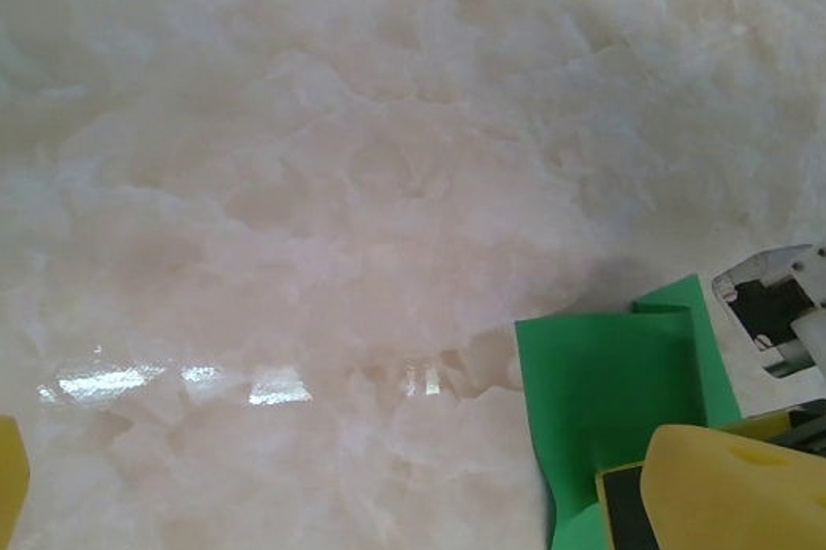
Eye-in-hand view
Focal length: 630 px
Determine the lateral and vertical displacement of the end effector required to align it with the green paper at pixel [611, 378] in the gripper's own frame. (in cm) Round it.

To line the gripper up with the green paper at pixel [611, 378] in its own frame, it should move 13 cm to the right and 12 cm down.

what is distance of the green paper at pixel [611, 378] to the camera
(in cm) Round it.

Somewhere near 29 cm.

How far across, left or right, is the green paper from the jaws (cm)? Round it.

Roughly 13 cm to the right for the green paper.

